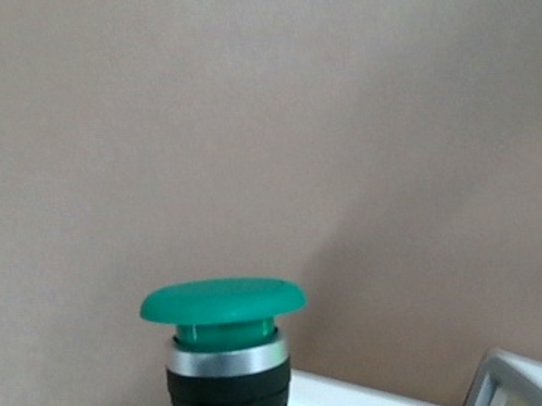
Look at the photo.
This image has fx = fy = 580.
Q: Tell me the distance from the viewpoint to the spot at (423, 355). Use a full sentence.
A: In camera coordinates, the spot at (423, 355) has a depth of 32.7 cm.
Q: How far from the camera would you say the spot at (156, 17) is? Use a full sentence.
A: From where the picture was taken, the spot at (156, 17) is about 30.0 cm away.
Q: What's the camera's distance to the spot at (15, 163)? Use a full sentence.
A: The camera sees the spot at (15, 163) at a depth of 30.6 cm.
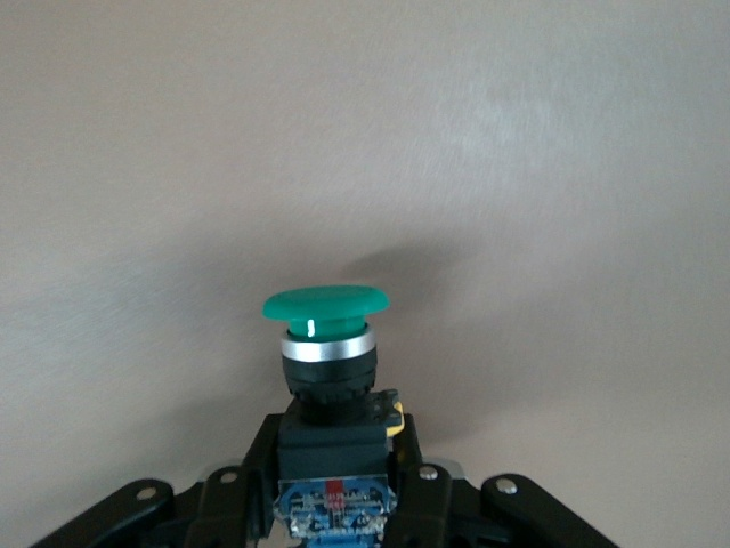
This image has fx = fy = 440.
Q: Tell me the distance from the viewpoint to the spot at (630, 127). Use a full sentence.
A: In camera coordinates, the spot at (630, 127) has a depth of 16.4 cm.
Q: How far from the camera would you say the spot at (59, 47) is? Use a full sentence.
A: From where the picture was taken, the spot at (59, 47) is about 16.7 cm away.
Q: What's the camera's distance to the spot at (641, 254)? Use a full sentence.
A: The camera sees the spot at (641, 254) at a depth of 17.1 cm.
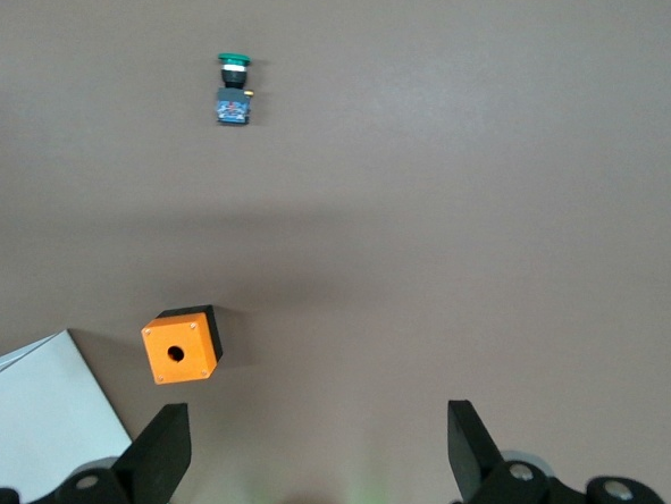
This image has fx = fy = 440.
Q: Tell me the distance from the viewpoint to the spot at (237, 468). Use a full sentence.
A: In camera coordinates, the spot at (237, 468) has a depth of 67.7 cm.
Q: How far from the camera would you say the spot at (382, 320) is? Use a full sentence.
A: From where the picture was taken, the spot at (382, 320) is about 60.7 cm away.
Q: What's the camera's distance to the spot at (550, 85)? Use a full sentence.
A: The camera sees the spot at (550, 85) at a depth of 52.2 cm.
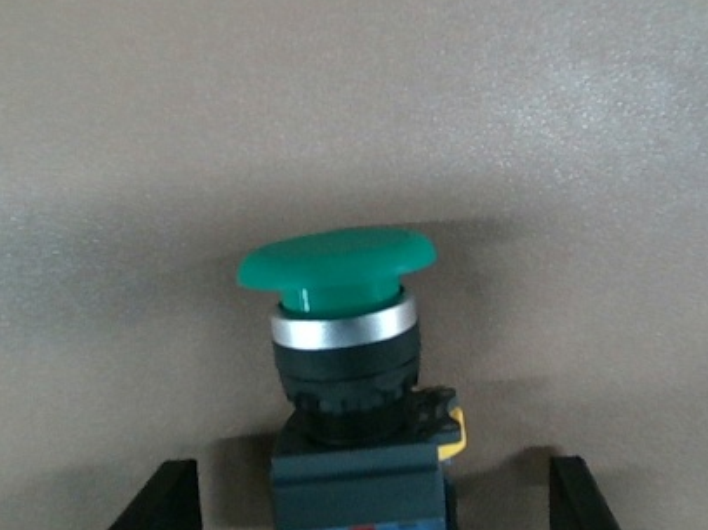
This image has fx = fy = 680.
Q: Tell me the distance from the viewpoint to the spot at (637, 68). Use a full sentence.
A: In camera coordinates, the spot at (637, 68) has a depth of 14.2 cm.
Q: How far from the camera would you say the spot at (174, 101) is? Use a full sentence.
A: From where the picture was taken, the spot at (174, 101) is about 15.6 cm away.
Q: What's the camera's distance to the spot at (583, 459)? Use a full sentence.
A: The camera sees the spot at (583, 459) at a depth of 15.4 cm.
